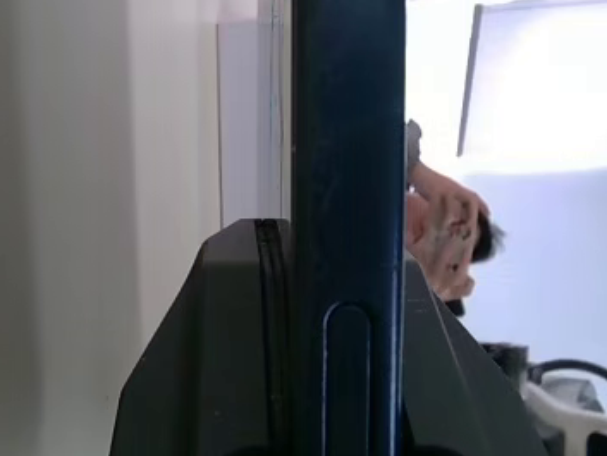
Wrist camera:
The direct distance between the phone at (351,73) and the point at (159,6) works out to 115 mm.
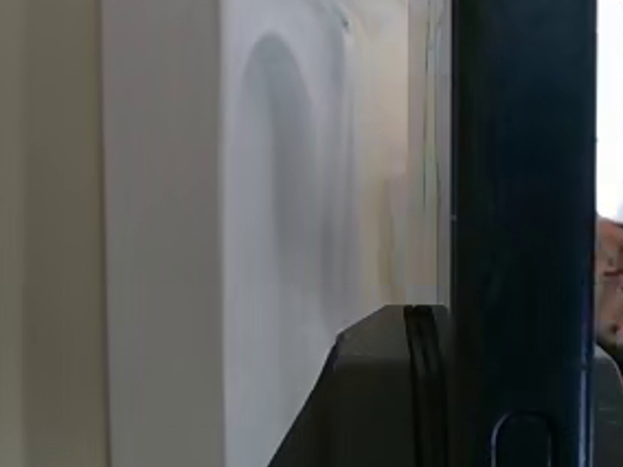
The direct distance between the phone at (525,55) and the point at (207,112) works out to 125 mm.
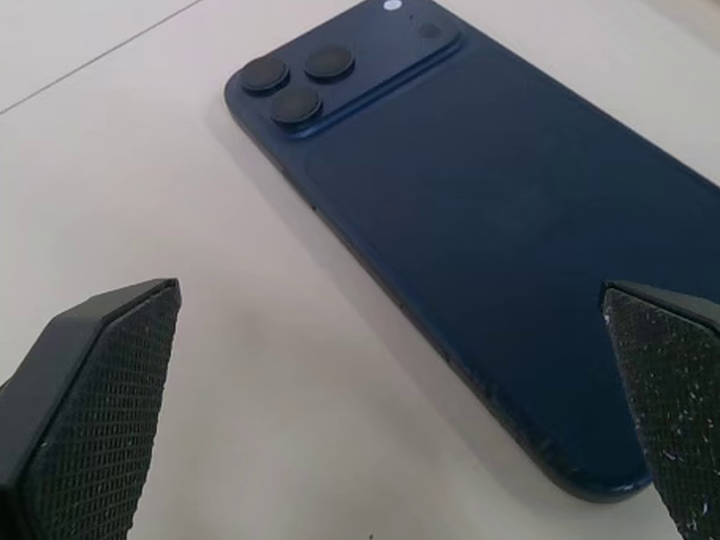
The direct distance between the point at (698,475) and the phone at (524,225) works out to 82 mm.
